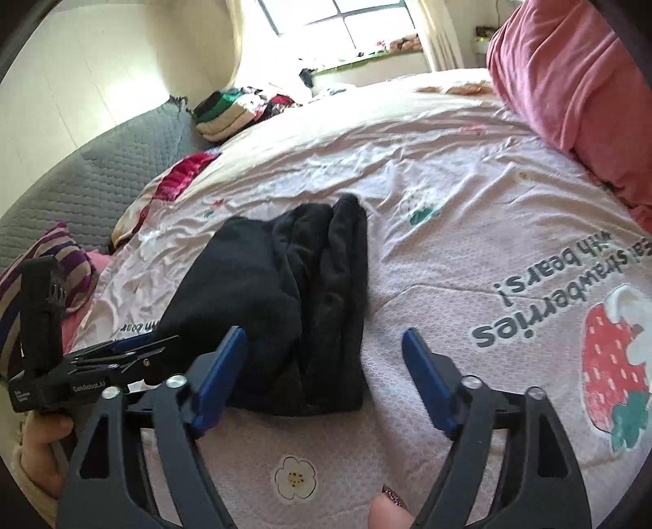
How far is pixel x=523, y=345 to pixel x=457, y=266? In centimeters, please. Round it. Roughly 9 cm
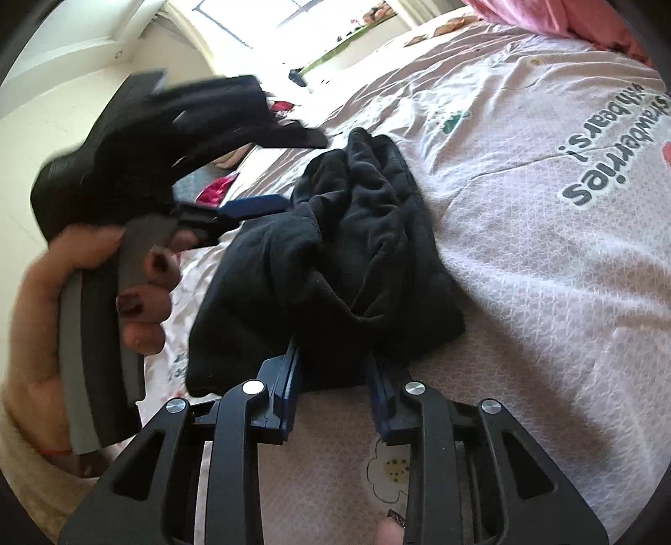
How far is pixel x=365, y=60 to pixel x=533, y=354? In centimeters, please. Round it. Roughly 158 cm
